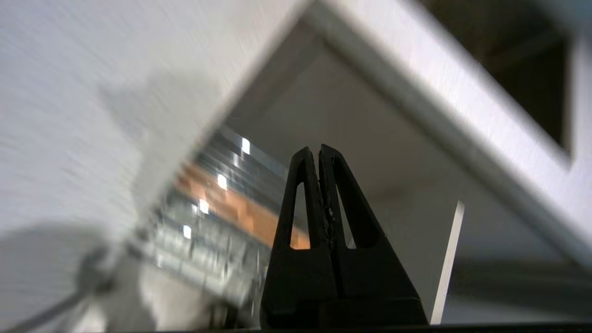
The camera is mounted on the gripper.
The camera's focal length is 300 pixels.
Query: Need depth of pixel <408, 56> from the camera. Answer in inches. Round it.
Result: Maybe 15 in.
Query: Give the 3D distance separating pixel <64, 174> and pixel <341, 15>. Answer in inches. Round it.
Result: I'd say 14 in.
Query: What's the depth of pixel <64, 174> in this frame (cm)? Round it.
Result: About 21 cm from the camera.
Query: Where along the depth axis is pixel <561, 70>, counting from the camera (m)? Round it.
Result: Approximately 0.67 m.
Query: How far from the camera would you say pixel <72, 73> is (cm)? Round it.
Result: Close to 23 cm.
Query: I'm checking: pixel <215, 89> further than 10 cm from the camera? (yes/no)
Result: yes
